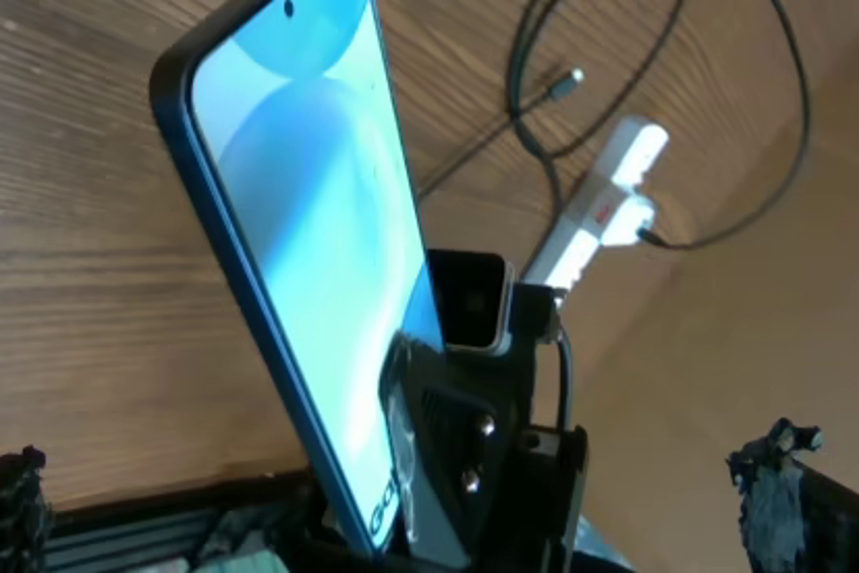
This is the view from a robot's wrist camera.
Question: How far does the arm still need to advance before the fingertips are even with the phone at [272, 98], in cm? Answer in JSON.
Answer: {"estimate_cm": 5.7}

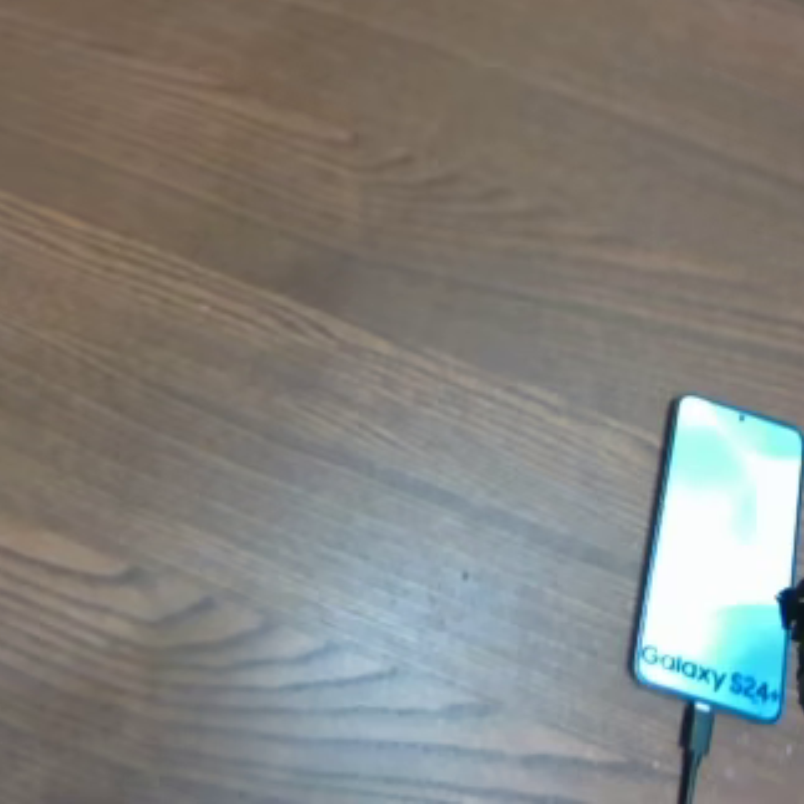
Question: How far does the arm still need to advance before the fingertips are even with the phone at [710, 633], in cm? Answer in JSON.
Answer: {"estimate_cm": 23.0}

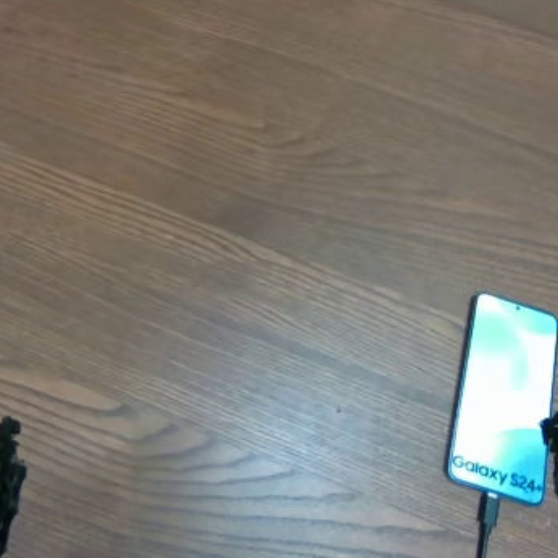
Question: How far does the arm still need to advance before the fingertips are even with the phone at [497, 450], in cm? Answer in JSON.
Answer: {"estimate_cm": 22.9}

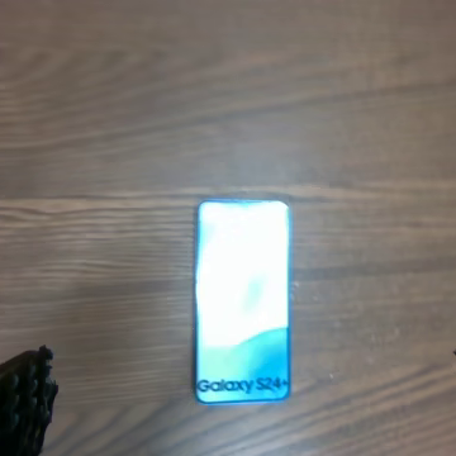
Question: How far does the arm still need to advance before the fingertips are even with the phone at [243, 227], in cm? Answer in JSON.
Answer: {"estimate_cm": 23.1}

